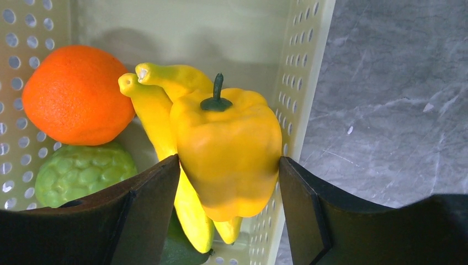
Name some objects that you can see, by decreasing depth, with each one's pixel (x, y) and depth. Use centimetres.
- beige plastic basket: [274, 49], 21.3 cm
- yellow banana: [229, 231], 19.6 cm
- green custard apple: [72, 173], 18.3 cm
- orange fruit: [74, 96], 16.0 cm

